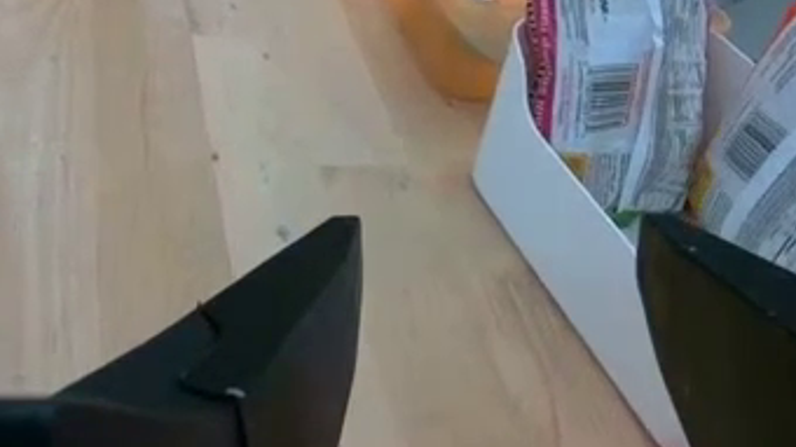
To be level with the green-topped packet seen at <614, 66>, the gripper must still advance 22.2 cm.
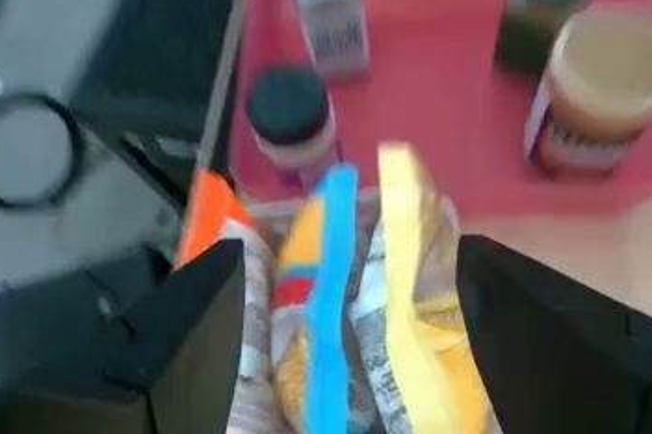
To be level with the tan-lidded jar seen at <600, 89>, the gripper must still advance 17.9 cm.
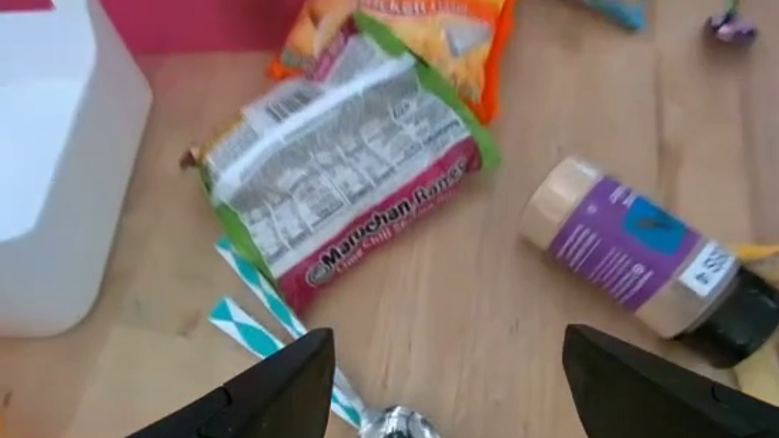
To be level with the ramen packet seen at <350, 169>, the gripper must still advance 13.1 cm.
